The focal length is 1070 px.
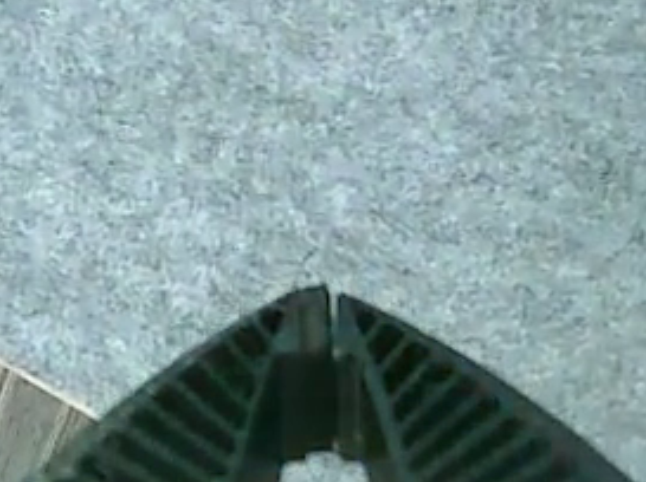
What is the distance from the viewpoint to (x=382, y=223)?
252 mm

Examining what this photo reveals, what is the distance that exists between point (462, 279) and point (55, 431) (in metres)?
0.90

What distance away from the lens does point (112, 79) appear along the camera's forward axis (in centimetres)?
26.7

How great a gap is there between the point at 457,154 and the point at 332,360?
0.13 meters

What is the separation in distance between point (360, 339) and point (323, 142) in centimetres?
13.5

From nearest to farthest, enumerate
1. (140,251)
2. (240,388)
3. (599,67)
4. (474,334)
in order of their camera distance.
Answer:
1. (240,388)
2. (599,67)
3. (474,334)
4. (140,251)

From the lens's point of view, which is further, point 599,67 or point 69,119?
point 69,119

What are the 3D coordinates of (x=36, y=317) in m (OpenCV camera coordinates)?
(-0.075, 0.020, 0.290)

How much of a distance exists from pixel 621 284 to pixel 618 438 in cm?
3.6

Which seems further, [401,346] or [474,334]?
[474,334]

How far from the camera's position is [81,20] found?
26.6cm

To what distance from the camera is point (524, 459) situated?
9.9 cm

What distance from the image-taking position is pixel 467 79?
238 mm

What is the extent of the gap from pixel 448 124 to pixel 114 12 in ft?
0.29

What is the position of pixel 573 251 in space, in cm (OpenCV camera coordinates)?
(5.7, 0.3, 23.9)

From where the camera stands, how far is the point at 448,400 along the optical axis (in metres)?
0.11

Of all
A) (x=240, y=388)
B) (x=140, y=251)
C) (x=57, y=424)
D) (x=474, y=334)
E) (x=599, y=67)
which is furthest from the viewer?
(x=57, y=424)

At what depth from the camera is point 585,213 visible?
236 millimetres

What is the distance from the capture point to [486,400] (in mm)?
108

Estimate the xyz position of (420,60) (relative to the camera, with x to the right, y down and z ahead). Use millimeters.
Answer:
(22, -41, 240)

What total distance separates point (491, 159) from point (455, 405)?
13.9 cm

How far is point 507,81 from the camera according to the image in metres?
0.23

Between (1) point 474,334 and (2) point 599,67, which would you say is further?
(1) point 474,334
